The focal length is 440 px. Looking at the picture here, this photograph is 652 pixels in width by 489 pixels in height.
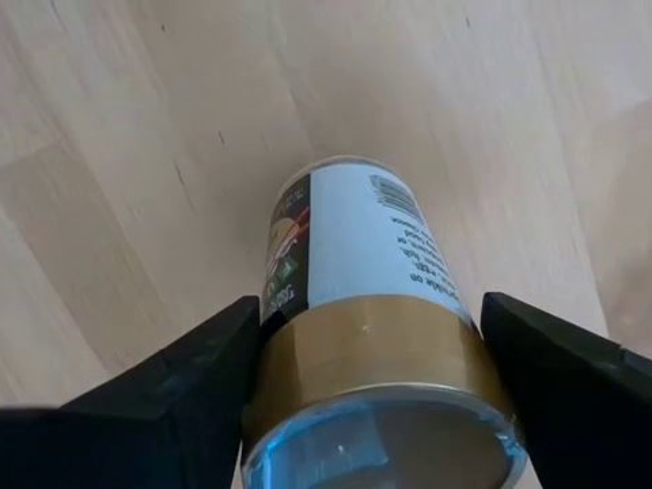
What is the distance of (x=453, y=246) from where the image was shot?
0.19 meters

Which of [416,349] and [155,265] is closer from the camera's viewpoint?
[416,349]

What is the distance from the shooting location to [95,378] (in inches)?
8.84

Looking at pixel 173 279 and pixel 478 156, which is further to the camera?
pixel 173 279

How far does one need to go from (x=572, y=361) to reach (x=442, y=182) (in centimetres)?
11.9

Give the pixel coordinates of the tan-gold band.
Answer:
(363, 356)

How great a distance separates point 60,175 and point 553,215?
8.37 inches

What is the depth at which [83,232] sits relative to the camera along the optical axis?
201mm

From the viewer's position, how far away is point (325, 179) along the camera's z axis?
14.2 centimetres

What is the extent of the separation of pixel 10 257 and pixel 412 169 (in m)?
0.19

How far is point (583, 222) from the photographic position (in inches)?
7.24

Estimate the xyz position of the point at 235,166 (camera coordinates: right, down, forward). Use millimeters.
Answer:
(-38, -33, 187)

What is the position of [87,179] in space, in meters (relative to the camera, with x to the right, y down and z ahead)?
(-0.104, -0.028, 0.193)

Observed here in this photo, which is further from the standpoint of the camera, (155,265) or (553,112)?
(155,265)

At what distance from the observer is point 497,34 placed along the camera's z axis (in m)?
0.17

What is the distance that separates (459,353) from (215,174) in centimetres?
13.7

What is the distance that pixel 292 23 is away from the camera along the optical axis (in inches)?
6.66

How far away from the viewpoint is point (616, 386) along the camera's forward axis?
2.52 inches

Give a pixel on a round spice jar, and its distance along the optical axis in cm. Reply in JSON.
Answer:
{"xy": [357, 258], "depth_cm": 10.2}
